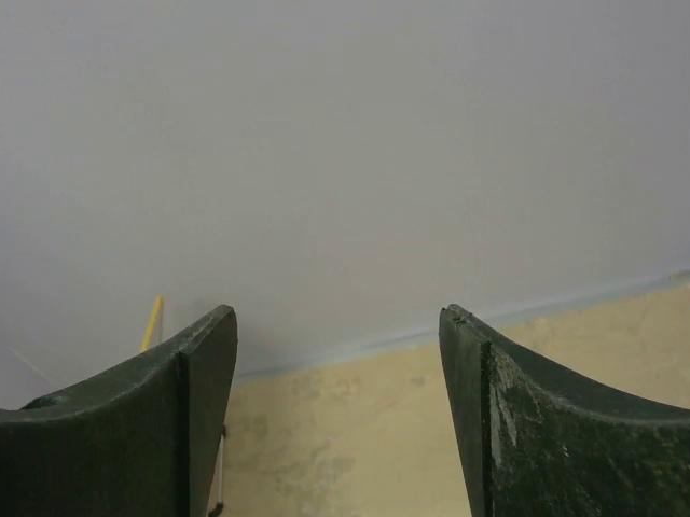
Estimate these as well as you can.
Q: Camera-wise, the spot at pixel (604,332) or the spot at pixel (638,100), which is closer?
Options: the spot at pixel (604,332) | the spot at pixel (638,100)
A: the spot at pixel (638,100)
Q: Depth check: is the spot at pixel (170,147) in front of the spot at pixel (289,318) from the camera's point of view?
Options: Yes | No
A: Yes
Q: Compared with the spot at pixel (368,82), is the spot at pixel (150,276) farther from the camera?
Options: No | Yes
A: Yes
